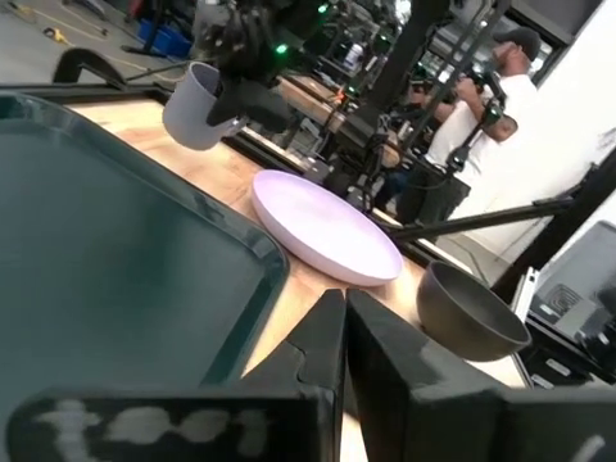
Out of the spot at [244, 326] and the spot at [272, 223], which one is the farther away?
I think the spot at [272, 223].

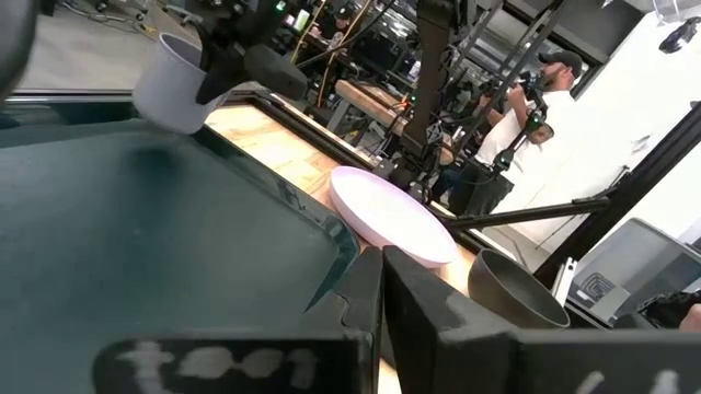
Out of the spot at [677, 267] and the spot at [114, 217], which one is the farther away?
I think the spot at [677, 267].

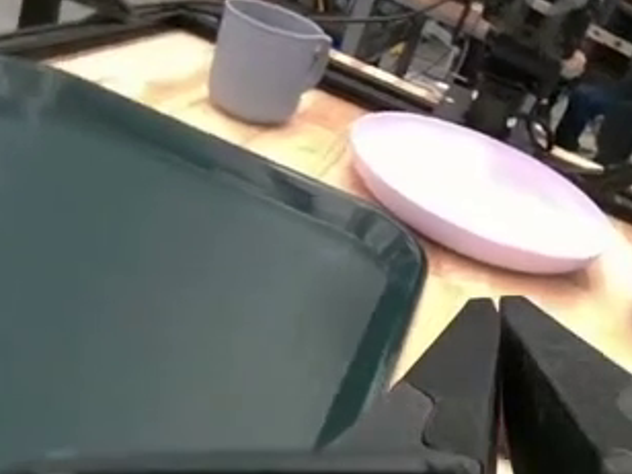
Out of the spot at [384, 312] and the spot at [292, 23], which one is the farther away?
I think the spot at [292, 23].

